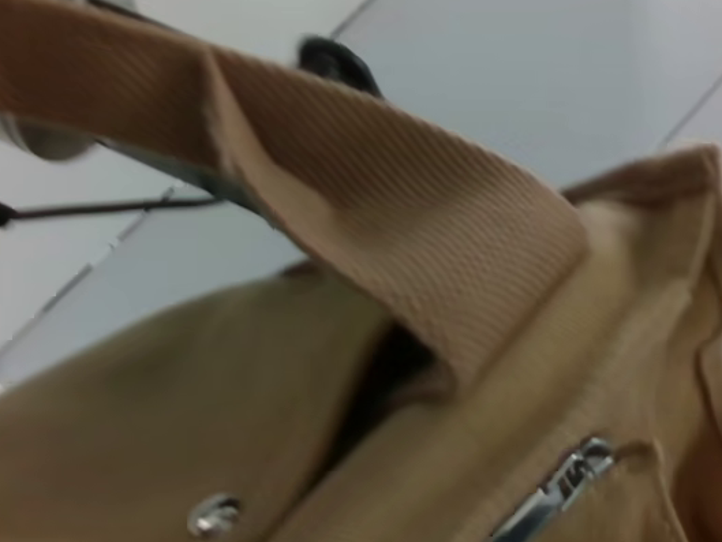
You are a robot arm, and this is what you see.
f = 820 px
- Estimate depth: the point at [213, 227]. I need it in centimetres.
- 84.4 centimetres
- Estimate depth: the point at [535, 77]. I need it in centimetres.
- 81.5 centimetres
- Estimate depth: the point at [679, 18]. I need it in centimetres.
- 79.7 centimetres
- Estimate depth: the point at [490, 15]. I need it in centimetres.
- 88.0 centimetres
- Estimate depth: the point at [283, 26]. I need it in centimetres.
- 90.3 centimetres
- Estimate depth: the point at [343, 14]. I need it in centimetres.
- 94.8 centimetres
